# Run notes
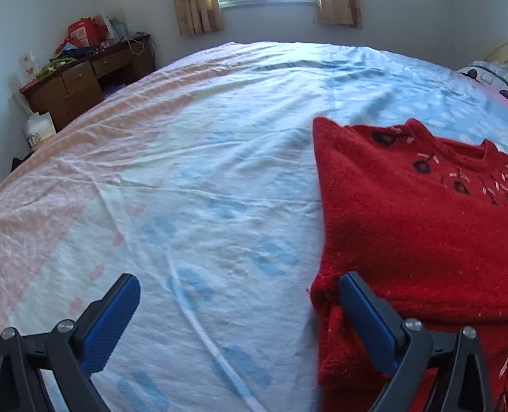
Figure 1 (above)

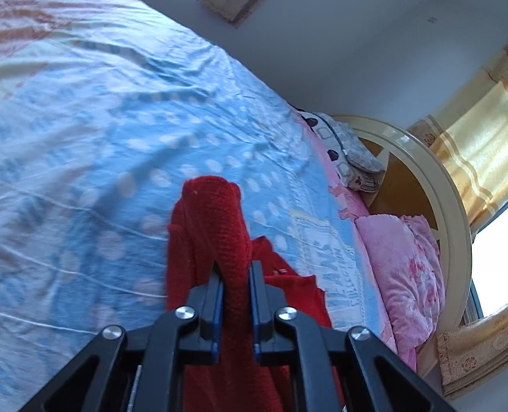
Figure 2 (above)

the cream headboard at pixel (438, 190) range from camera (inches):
39.5
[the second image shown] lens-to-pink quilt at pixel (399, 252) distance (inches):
30.8
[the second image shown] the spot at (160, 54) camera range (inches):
18.5
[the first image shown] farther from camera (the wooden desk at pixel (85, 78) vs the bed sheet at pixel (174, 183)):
wooden desk
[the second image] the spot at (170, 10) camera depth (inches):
47.8
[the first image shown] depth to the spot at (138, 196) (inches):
7.7
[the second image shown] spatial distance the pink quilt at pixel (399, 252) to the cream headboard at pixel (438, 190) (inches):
21.8
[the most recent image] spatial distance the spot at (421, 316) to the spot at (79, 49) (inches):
48.4
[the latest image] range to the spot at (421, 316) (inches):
25.8
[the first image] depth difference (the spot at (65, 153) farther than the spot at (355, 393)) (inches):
7.5
